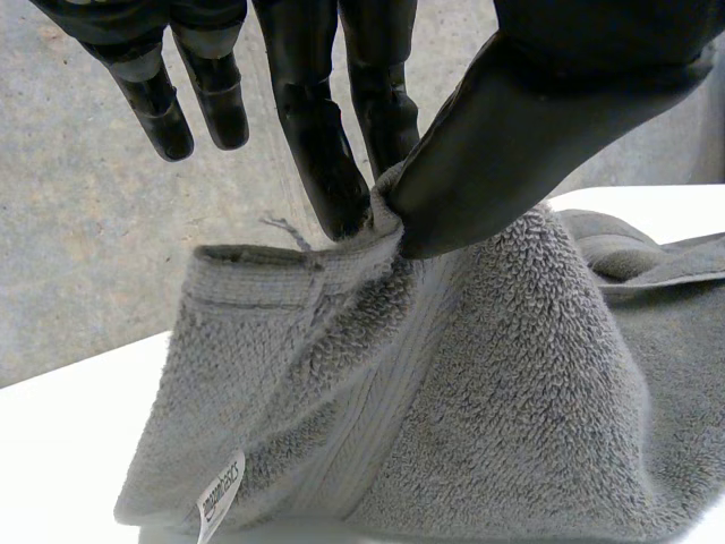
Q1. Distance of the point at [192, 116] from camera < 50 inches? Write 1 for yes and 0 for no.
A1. 1

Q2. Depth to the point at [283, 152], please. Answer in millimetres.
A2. around 692 millimetres

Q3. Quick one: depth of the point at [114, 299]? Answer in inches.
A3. around 24.4 inches

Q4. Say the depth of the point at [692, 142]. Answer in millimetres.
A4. around 1147 millimetres

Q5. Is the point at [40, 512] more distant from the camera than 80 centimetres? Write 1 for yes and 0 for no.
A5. 0

